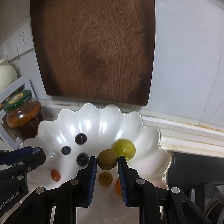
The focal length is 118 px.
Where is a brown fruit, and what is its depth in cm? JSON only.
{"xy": [107, 159], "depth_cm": 11.4}
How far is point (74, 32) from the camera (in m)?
0.159
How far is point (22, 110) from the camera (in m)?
0.207
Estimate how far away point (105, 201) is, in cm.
18.0
